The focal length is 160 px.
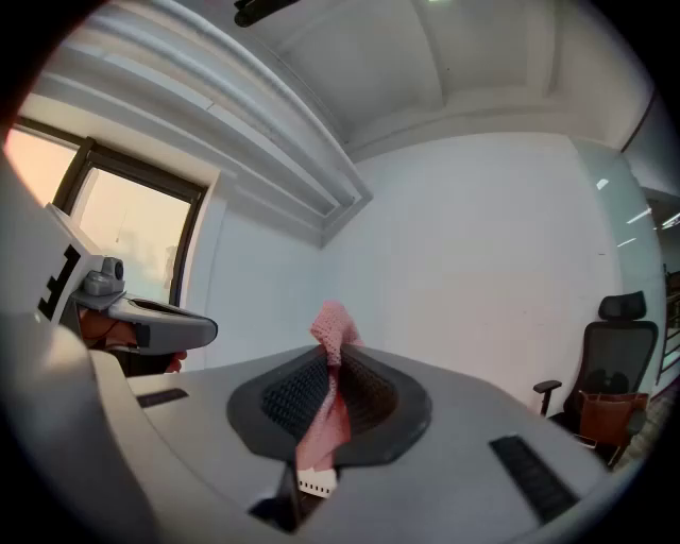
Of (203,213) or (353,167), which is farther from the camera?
(353,167)

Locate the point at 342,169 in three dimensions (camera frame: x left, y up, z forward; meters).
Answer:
(-0.035, 0.721, 1.062)

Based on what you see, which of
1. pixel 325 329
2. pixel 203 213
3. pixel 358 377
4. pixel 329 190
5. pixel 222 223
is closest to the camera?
pixel 358 377

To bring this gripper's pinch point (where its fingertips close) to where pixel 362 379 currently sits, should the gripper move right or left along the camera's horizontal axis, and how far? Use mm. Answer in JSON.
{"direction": "right", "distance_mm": 21}

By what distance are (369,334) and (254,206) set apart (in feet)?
4.11

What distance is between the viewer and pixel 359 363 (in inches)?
3.28

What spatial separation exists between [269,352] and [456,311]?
1.29m

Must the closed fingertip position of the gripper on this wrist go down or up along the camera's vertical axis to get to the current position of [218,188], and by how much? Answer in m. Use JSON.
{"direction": "up", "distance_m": 0.519}

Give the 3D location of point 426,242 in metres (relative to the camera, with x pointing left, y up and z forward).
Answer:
(-0.632, 0.182, 1.052)

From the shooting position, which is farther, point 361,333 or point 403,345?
point 361,333

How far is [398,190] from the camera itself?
4.076 feet

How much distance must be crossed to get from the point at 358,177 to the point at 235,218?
36.56 inches

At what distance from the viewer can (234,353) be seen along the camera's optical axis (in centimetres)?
81.7

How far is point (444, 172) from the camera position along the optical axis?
1042 millimetres

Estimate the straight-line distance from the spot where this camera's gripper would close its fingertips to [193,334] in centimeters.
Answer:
12.7

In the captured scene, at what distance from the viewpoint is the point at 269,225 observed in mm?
1114

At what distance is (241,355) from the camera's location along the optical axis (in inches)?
33.55

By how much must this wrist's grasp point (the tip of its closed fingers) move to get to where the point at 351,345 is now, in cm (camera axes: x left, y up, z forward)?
(-1.6, 0.2, -0.7)

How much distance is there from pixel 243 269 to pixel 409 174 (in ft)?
4.91

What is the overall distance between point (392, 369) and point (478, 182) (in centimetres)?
148.1

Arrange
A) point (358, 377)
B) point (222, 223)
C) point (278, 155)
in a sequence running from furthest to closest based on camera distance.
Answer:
point (278, 155), point (222, 223), point (358, 377)

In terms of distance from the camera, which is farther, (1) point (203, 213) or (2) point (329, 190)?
(2) point (329, 190)

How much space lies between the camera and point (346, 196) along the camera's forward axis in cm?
139.6

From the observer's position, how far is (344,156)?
961 mm

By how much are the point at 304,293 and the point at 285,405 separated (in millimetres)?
1329

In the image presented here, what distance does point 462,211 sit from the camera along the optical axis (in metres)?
0.94

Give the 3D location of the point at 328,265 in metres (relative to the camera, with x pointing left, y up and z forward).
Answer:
(0.085, 0.030, 1.497)
